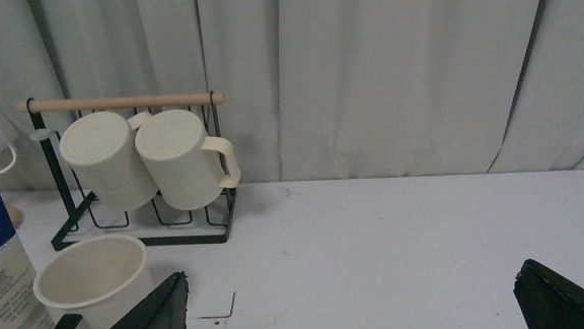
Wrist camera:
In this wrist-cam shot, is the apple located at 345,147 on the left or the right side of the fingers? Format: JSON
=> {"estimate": null}
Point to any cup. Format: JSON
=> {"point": [91, 279]}
